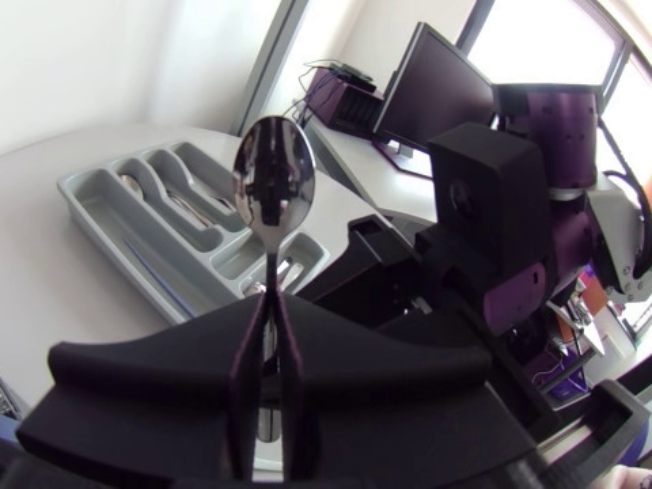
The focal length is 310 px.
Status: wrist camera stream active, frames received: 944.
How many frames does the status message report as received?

The status message reports that 944 frames have been received.

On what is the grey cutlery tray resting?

On a white table

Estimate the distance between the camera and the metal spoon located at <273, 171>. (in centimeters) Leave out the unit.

9.7

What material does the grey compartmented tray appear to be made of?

Grey plastic

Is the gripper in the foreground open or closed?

The gripper is closed, with its jaws holding a utensil.

